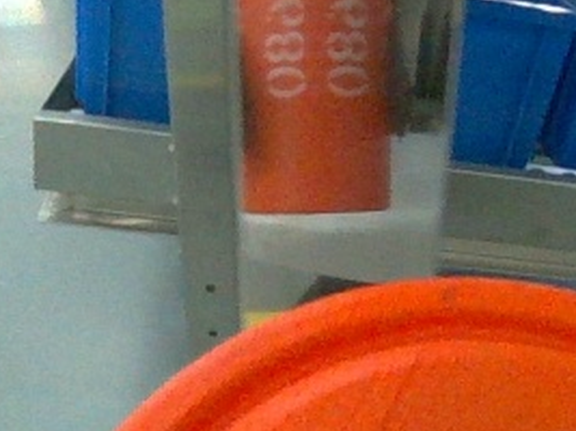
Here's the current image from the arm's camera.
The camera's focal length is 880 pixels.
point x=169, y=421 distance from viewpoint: 0.08 metres
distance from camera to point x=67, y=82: 0.87 metres
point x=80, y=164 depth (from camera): 0.79 metres
